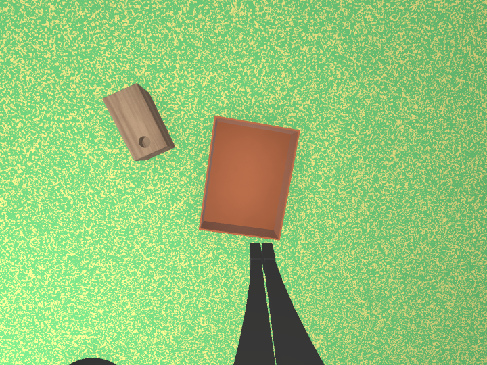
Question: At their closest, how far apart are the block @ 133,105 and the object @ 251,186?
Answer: about 0.04m

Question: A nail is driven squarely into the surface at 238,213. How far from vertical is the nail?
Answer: about 0 deg

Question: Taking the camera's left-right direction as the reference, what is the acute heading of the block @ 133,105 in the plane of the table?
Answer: about 66 deg

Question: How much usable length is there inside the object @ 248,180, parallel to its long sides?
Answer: about 0.11m

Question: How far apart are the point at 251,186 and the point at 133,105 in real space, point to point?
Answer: about 0.14m

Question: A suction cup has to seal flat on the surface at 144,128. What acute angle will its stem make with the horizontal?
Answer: about 90 deg

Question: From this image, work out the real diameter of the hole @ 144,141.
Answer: about 0.01m

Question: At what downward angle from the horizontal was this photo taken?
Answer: about 82 deg

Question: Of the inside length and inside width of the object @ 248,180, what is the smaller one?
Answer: about 0.08m

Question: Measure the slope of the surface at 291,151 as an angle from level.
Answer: about 89 deg

